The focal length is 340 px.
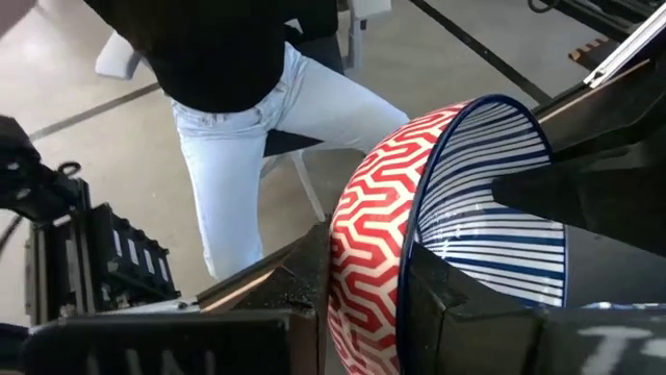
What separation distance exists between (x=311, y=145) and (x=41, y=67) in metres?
2.162

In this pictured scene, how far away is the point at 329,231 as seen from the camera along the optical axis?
10.0 centimetres

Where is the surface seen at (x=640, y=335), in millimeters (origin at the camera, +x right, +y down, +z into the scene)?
(33, 16, 36)

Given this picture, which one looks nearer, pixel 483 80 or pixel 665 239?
pixel 665 239

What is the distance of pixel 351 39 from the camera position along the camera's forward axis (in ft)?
3.595

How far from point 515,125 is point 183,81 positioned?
2.314ft

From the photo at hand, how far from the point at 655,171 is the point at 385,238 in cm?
9.6

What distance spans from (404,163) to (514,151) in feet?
0.243

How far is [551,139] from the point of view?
464mm

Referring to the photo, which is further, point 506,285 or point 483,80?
point 483,80

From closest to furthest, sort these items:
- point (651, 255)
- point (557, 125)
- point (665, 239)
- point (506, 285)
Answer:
point (665, 239)
point (506, 285)
point (651, 255)
point (557, 125)

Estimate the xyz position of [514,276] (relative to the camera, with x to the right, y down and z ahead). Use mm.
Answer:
(82, 41, 151)

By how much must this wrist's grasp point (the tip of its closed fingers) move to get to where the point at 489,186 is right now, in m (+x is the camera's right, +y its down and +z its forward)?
(0.061, -0.018, 0.043)

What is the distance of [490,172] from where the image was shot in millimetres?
148

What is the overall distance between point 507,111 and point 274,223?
1245 millimetres

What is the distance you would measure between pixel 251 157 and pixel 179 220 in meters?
0.702

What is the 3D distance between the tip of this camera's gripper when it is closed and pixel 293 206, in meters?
1.254

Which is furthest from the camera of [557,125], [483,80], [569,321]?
[483,80]

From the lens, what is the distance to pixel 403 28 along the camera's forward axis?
1.923 meters

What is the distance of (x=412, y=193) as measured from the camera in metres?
0.087

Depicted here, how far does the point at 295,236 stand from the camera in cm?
127.8

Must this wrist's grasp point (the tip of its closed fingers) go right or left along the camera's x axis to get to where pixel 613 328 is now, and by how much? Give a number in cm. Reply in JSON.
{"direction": "right", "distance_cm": 1.9}

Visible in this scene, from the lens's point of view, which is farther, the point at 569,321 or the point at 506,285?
the point at 506,285

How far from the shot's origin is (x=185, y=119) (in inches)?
31.33

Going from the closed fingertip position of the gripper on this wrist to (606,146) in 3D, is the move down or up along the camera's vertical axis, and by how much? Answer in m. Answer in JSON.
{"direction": "up", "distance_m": 0.034}

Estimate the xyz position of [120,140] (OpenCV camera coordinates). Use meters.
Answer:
(-1.050, -0.226, 1.665)

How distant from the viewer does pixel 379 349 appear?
8.4 centimetres
